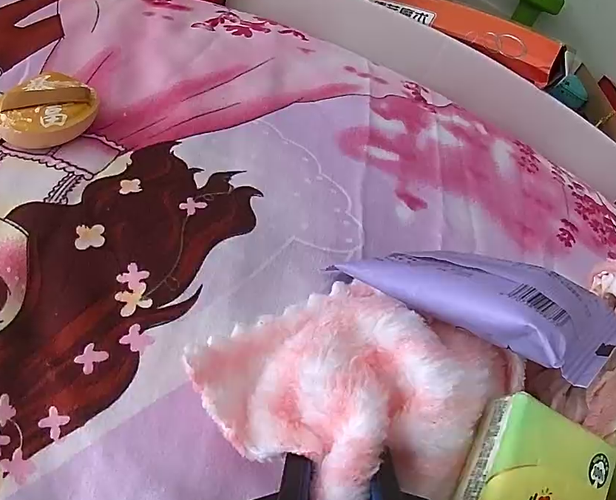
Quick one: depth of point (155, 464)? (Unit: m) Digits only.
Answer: 0.112
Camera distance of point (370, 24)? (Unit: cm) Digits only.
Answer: 33.5
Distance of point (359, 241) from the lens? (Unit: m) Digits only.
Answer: 0.193
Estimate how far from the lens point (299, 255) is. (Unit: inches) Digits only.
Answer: 7.0
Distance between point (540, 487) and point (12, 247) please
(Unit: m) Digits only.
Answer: 0.188
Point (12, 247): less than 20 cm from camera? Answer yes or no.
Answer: yes
